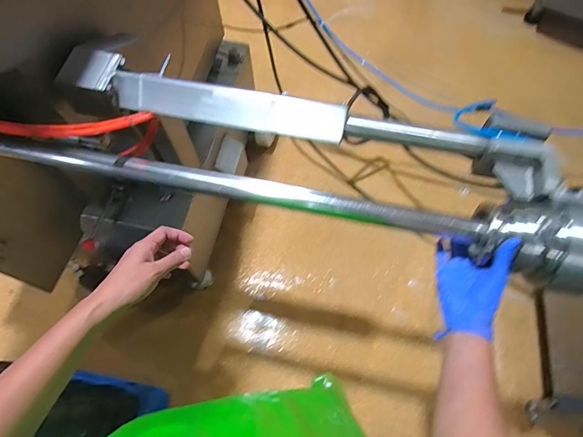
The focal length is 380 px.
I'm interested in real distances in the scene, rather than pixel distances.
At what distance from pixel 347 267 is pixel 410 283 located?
25.4 cm

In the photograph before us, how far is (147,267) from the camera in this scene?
46.4cm

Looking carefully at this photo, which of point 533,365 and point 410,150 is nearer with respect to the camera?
point 533,365

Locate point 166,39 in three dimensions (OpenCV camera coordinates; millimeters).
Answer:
(-414, -591, 1243)

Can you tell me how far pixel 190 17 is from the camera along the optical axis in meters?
1.230

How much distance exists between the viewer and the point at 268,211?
1.613 metres

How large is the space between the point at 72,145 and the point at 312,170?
111.5 centimetres

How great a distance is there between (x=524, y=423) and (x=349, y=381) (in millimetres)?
596

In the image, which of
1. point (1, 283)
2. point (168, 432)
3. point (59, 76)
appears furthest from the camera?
point (1, 283)

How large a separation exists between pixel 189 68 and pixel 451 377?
1329mm

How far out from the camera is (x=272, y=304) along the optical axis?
1502 millimetres

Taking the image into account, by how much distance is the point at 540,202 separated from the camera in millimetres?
547

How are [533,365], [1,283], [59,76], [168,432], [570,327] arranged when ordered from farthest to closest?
[1,283], [533,365], [570,327], [59,76], [168,432]

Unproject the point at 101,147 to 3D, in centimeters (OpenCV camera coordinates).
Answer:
(-40.5, -15.2, 80.4)

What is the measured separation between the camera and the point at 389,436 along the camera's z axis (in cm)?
127.7

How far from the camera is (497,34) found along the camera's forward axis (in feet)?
6.516

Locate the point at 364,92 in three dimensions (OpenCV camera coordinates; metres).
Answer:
(0.253, -0.437, 1.311)

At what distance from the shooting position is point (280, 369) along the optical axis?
1396mm

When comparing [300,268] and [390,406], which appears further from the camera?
[300,268]

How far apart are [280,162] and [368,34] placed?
872 millimetres

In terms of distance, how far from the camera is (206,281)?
4.914 feet

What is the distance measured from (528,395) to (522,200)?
107.7 cm

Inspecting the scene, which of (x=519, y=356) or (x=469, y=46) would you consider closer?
(x=519, y=356)
